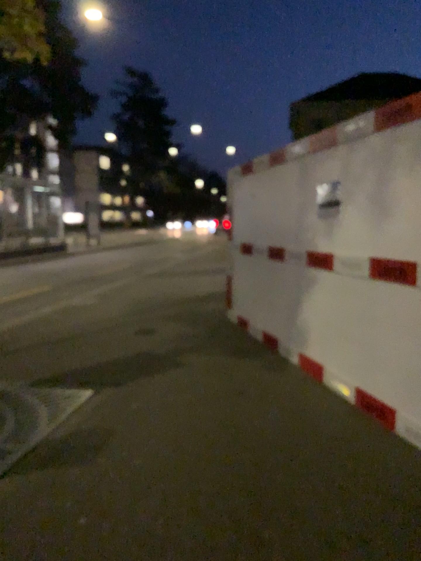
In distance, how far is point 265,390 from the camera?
392cm

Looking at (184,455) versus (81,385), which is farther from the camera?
(81,385)

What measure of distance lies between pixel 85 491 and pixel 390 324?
212cm

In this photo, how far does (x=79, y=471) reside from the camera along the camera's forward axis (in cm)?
267

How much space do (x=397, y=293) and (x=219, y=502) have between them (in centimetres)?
171

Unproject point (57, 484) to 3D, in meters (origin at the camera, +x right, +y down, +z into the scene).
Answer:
(-0.81, 1.12, 2.54)

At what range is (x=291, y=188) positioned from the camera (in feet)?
15.1

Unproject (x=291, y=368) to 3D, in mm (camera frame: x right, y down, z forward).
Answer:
(784, 897, 4562)

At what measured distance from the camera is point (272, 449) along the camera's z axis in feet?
9.46

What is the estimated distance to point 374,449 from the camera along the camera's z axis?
2848mm

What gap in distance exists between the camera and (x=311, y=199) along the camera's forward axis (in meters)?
4.20

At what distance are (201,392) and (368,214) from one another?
6.21 ft

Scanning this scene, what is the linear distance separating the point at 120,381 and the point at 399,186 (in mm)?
2734

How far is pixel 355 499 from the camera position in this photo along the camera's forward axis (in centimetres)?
235

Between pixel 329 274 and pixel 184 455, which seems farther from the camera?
pixel 329 274

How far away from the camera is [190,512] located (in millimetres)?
2271

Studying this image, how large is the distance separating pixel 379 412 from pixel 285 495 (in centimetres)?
116

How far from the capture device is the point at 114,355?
16.3 feet

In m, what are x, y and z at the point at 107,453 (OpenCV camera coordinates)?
(-0.61, 1.08, 2.87)

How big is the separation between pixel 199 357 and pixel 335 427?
1981mm
